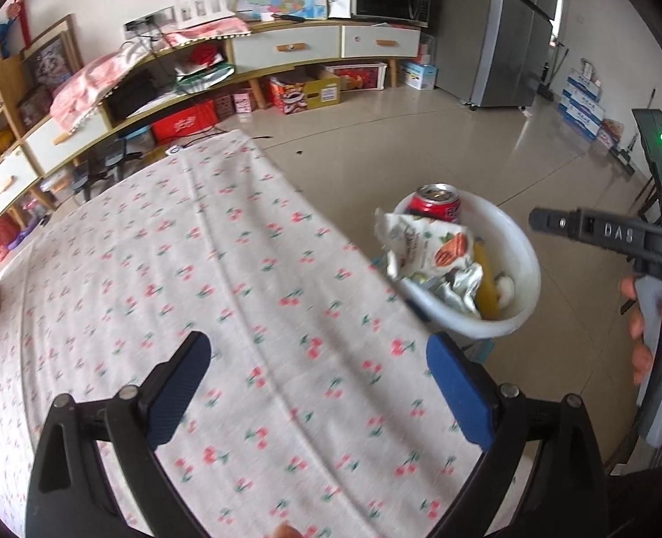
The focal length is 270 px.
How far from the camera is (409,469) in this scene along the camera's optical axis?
0.137 metres

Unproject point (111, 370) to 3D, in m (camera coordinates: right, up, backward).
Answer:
(-0.184, -0.089, -0.161)

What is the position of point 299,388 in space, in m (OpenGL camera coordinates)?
(-0.020, -0.080, -0.168)

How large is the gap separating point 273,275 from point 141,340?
5.06 inches

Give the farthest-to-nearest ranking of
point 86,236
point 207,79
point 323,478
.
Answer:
point 207,79 → point 86,236 → point 323,478

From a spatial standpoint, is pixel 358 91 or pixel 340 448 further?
pixel 358 91

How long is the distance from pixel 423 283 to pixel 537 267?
0.519 ft

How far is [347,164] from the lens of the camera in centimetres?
79.6

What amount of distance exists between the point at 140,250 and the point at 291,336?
0.181 metres

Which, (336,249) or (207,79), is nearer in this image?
(336,249)

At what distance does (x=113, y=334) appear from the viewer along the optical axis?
178 mm

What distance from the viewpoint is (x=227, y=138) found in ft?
1.103

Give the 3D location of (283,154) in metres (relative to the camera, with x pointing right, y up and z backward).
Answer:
(-0.154, 0.376, -0.824)

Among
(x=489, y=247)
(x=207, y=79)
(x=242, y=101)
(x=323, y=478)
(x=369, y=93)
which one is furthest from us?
(x=369, y=93)

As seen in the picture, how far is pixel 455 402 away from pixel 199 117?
3.968 ft

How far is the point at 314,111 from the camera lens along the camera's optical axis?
100.3 centimetres

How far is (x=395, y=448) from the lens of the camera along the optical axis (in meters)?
0.146

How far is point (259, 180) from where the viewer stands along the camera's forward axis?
0.939 feet

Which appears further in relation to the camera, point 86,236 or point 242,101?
point 242,101

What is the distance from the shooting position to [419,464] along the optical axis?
13.9 cm

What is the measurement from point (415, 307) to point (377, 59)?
1392 millimetres

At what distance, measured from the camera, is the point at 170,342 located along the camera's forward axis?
180mm

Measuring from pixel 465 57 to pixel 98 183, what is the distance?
1854 mm
